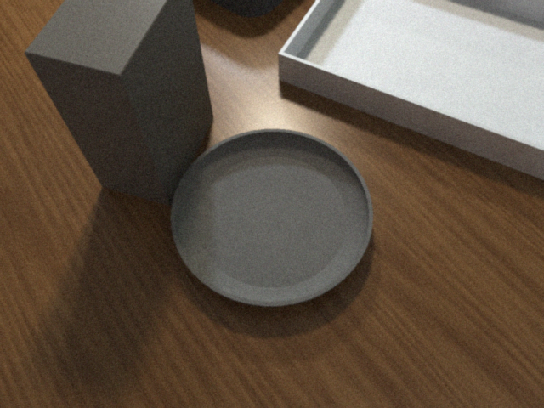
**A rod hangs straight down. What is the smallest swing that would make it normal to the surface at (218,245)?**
approx. 0°

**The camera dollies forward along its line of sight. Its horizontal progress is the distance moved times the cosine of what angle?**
approx. 60°

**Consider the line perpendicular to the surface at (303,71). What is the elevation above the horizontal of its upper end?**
approx. 0°

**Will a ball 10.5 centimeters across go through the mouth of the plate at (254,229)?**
yes

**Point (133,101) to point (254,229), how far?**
approx. 18.1 centimeters

